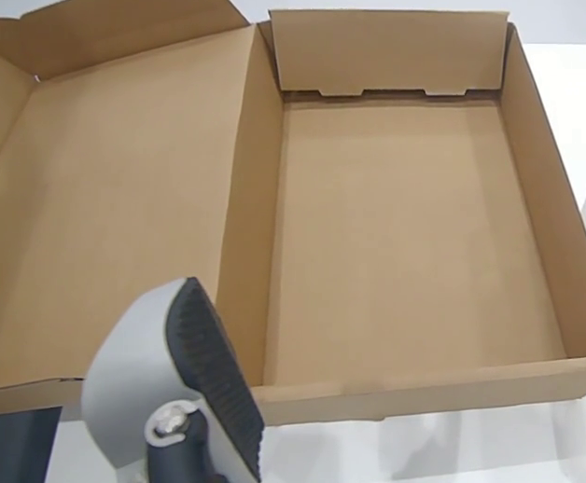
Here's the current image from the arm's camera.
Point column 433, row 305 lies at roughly 0.29 m from the camera.
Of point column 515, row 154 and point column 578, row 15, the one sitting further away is point column 578, row 15.
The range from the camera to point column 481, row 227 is 0.32 m.
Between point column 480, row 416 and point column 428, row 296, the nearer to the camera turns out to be point column 480, row 416.
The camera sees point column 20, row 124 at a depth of 0.41 m.
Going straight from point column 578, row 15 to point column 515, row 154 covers 1.33 m.
